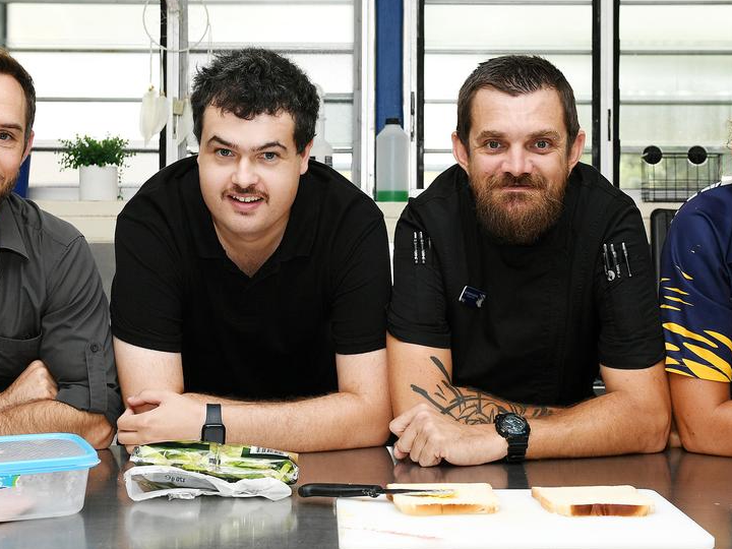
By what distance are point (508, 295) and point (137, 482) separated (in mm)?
849

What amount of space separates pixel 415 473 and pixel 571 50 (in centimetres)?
323

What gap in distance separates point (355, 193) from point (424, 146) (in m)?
2.41

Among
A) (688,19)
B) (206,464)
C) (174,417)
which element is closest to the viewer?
(206,464)

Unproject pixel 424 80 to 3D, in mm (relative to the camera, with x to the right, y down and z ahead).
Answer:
(256, -847, 4233)

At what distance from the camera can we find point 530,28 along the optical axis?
4230mm

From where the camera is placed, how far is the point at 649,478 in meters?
1.34

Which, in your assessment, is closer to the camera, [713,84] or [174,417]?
[174,417]

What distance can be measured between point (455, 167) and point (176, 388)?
0.69 m

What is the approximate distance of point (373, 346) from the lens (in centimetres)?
179

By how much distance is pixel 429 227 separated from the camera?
184 centimetres

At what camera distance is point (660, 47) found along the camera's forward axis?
13.8ft

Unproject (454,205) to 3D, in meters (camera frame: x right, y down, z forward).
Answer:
(0.17, -0.13, 1.85)

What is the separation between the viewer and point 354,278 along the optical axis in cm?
182

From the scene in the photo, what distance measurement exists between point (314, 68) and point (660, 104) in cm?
153

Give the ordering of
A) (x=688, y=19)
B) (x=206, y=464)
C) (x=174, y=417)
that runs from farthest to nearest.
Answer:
1. (x=688, y=19)
2. (x=174, y=417)
3. (x=206, y=464)

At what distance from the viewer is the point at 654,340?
67.4 inches

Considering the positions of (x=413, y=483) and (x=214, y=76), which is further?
(x=214, y=76)

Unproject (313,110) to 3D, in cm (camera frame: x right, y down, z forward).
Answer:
(-10, -31, 184)

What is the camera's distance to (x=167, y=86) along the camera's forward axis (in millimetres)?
4258

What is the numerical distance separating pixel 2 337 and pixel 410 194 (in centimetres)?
252

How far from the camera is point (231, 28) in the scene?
4.26m

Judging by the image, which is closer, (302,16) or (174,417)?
(174,417)
